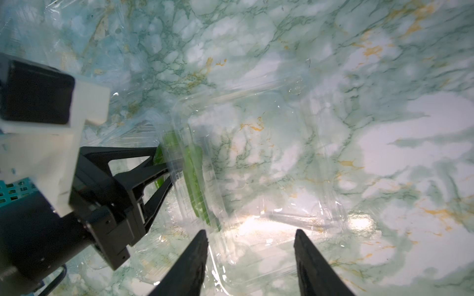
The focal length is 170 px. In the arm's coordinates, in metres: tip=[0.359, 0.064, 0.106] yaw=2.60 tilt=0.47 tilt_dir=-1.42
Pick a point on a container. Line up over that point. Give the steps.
Container: at (252, 184)
Going straight down, the gripper lands at: (271, 185)
Gap right in the picture ≈ -0.021 m
Gap up in the picture ≈ -0.001 m
Picture right, in the arm's axes = (cos(yaw), sin(yaw)) = (cos(2.60), sin(2.60)) = (-0.857, 0.516)
Picture up, in the arm's axes = (-sin(yaw), cos(yaw)) = (-0.516, -0.857)
Move = gap right × picture right + gap up × picture up = -0.021 × (-0.857, 0.516) + (-0.001) × (-0.516, -0.857) = (0.019, -0.010) m
New position = tip + move = (0.359, 0.064) + (0.019, -0.010) = (0.378, 0.054) m
Distance to move = √(0.019² + (-0.010)²) = 0.021 m
Lined up before the move (within 0.02 m)? 0.021 ≥ 0.02, so no
